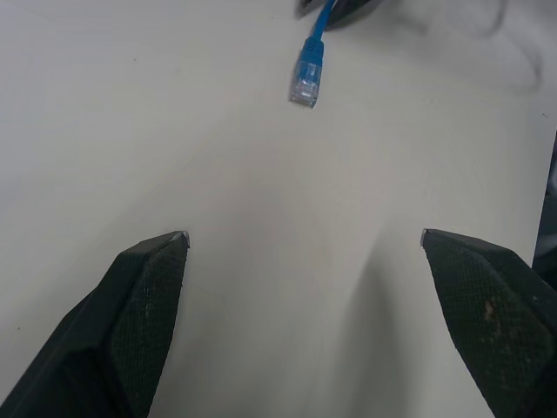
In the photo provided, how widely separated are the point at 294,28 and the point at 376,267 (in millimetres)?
125

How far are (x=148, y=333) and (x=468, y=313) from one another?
0.070 m

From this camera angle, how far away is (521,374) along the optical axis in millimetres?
61

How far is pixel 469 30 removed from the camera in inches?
8.73

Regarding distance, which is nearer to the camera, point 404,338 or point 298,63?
point 404,338

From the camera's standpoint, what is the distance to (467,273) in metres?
0.076

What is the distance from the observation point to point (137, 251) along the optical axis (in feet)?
0.256

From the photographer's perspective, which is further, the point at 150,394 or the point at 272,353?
the point at 272,353

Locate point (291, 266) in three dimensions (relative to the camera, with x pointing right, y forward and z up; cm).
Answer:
(0.4, 11.3, -1.8)

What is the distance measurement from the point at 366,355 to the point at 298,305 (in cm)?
2.6

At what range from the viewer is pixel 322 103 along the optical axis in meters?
0.152

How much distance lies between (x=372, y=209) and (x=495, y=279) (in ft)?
0.219

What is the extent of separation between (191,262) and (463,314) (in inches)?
2.88

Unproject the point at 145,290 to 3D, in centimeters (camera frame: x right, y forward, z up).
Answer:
(-2.7, 7.0, -1.6)

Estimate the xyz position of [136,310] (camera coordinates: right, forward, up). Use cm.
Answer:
(-2.8, 6.6, -1.9)

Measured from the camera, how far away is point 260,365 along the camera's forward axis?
97 millimetres

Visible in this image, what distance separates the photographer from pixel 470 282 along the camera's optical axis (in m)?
0.075

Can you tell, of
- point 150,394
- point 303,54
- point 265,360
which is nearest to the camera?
point 150,394

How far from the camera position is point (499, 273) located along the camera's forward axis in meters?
0.067

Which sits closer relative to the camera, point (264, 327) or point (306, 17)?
point (264, 327)

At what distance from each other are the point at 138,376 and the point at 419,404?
8.4cm

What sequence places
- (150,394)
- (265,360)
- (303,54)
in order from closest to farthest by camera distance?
1. (150,394)
2. (265,360)
3. (303,54)

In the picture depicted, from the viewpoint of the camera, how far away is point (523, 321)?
0.198 feet
